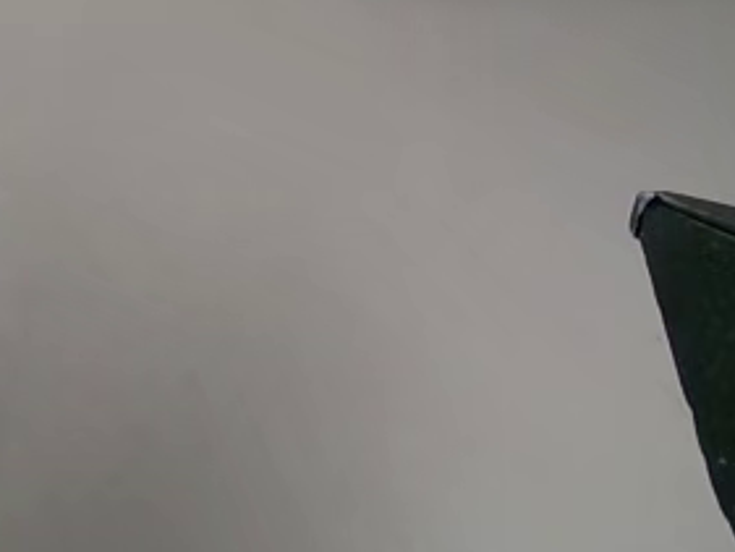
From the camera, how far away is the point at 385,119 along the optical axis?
32.6cm

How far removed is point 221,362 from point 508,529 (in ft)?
0.27

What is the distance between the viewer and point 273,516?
263mm

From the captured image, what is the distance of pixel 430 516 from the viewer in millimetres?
265

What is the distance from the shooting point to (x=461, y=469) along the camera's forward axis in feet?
0.89

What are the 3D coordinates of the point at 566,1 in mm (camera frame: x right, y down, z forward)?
(67, -93, 354)

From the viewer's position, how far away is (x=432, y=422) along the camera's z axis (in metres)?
0.28

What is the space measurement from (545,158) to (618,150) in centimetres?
2.2

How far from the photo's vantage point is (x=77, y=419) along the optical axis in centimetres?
27.1

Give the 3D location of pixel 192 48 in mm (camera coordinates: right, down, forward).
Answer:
(-58, -76, 337)

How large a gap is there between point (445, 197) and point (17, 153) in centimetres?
13.3

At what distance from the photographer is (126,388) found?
0.907 ft

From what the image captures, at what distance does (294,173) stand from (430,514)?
0.353ft

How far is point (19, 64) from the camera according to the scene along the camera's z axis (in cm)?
32.9

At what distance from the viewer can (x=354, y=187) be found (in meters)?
0.31

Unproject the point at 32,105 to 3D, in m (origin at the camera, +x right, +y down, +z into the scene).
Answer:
(-0.108, -0.055, 0.321)

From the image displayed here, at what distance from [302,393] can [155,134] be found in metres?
0.10

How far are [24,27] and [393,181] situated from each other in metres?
0.14
